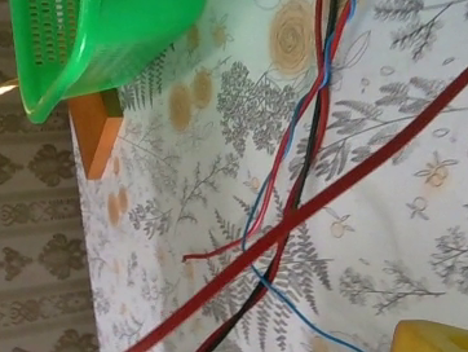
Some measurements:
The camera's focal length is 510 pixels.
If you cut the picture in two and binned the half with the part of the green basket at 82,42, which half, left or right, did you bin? left
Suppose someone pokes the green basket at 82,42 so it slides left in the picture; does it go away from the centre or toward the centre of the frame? away from the centre
